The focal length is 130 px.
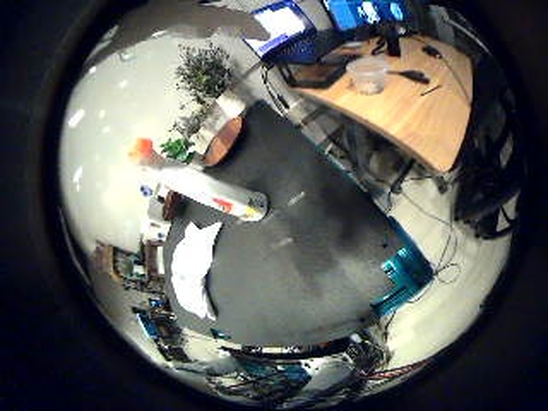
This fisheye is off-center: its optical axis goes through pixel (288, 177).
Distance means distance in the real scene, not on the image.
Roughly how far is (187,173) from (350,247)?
271mm

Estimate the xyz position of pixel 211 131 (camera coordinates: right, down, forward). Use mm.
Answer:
(-417, -224, 581)

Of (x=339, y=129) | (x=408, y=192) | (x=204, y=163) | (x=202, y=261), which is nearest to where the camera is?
(x=202, y=261)

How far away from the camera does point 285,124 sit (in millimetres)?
394

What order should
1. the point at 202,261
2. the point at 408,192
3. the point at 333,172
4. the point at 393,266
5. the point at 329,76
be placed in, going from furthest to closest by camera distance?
the point at 408,192 > the point at 329,76 > the point at 202,261 > the point at 333,172 > the point at 393,266

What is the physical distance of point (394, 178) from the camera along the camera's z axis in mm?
808

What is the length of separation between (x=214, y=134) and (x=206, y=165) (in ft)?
0.701

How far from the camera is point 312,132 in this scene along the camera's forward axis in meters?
0.971

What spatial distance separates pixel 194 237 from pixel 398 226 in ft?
1.710

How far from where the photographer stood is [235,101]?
0.508m

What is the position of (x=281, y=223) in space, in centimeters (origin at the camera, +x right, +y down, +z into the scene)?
(-2.0, 10.1, 25.3)

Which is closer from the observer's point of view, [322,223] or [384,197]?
[322,223]

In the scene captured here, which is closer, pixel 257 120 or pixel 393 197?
pixel 257 120

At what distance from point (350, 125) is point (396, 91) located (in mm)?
269

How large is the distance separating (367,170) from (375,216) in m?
0.807

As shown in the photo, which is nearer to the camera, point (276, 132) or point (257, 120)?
point (276, 132)

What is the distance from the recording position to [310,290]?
0.557 feet

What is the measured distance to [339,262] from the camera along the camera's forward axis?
0.173m

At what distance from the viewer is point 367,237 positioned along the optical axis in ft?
0.563

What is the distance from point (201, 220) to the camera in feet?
1.320

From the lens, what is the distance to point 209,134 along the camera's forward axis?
57.6 centimetres

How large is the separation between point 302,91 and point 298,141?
285 mm

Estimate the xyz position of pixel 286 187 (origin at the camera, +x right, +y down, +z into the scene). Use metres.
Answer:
(-0.011, 0.030, 0.286)
